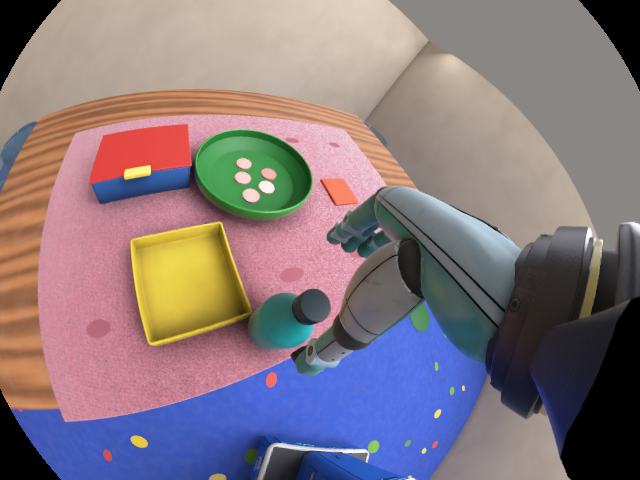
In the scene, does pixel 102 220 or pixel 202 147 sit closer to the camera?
pixel 102 220

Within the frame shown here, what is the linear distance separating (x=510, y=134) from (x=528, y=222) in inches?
35.40

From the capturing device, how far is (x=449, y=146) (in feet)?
6.284

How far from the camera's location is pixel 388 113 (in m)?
2.398

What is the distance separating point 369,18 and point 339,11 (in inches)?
13.86

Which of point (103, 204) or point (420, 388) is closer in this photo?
point (103, 204)

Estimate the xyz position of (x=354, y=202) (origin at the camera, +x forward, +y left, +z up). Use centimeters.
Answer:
(56.5, -9.4, 10.2)

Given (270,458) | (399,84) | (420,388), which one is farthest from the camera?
(399,84)

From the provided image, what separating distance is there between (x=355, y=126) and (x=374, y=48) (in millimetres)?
1742

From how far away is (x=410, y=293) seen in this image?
0.266ft

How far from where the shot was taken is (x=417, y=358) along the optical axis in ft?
4.476

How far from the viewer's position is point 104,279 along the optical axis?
0.667ft

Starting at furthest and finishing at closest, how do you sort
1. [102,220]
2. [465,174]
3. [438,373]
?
[465,174] > [438,373] > [102,220]

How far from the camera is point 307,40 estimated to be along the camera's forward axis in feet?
4.383

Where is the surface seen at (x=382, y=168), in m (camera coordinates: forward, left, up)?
(0.797, -0.251, 0.287)

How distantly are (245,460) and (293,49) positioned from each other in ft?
9.593

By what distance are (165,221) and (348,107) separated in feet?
9.002

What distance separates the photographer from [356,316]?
0.319 ft

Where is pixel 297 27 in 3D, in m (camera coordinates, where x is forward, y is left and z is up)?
(1.175, 0.195, 1.839)

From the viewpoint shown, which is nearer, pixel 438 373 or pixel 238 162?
pixel 238 162

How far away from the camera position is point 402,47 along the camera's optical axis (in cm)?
164.4

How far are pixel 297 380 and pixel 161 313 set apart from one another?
37.67 inches

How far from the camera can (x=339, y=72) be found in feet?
5.950
